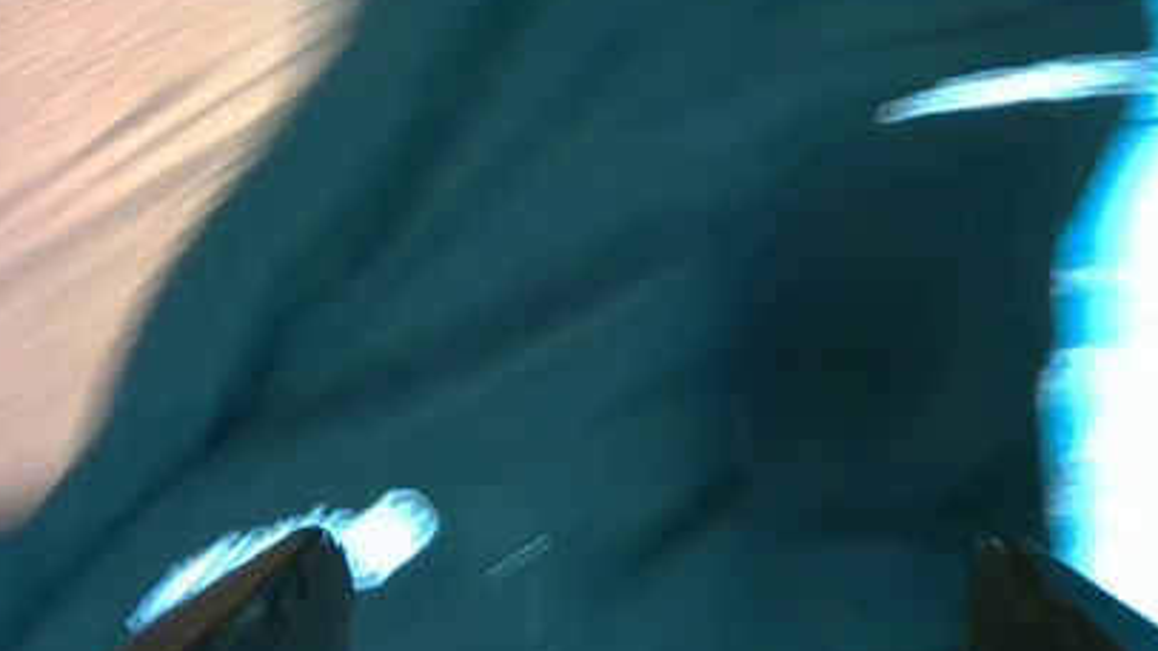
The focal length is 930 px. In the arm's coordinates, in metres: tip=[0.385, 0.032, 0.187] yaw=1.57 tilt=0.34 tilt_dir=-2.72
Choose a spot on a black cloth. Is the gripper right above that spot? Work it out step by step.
Black cloth: pixel (691, 221)
Going straight down, the gripper lands at: (748, 277)
Offset right in the picture ≈ -0.018 m
Offset up in the picture ≈ 0.017 m
Picture right, in the arm's axes = (cos(yaw), sin(yaw)) = (cos(1.57), sin(1.57)) = (0.001, 1.000)
Picture up, in the arm's axes = (-sin(yaw), cos(yaw)) = (-1.000, 0.001)
Move = offset right × picture right + offset up × picture up = -0.018 × (0.001, 1.000) + 0.017 × (-1.000, 0.001) = (-0.017, -0.018) m
New position = tip + move = (0.385, 0.032) + (-0.017, -0.018) = (0.368, 0.014) m
Length of the move = √((-0.017)² + (-0.018)²) = 0.025 m
Lined up (within 0.02 m)? 0.025 ≥ 0.02, so no
